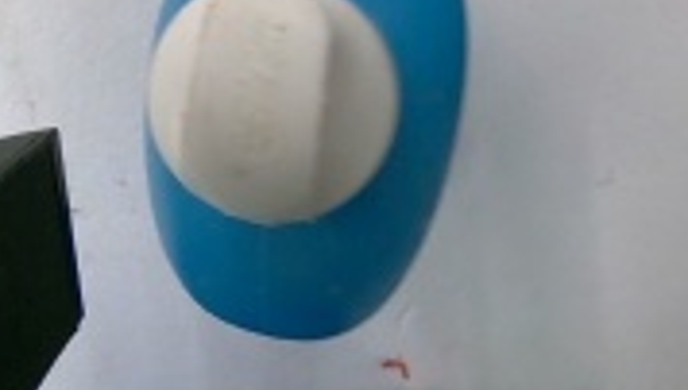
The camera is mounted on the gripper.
the cap seen at (276, 94) z distance from camera	4 inches
point (25, 98) z-depth	12 inches
depth reading for point (144, 44)	12 inches
closer: point (512, 376) or point (264, 156)	Point (264, 156)
point (492, 183) distance from lens	12 inches
closest between point (577, 79) and point (380, 152)	Point (380, 152)
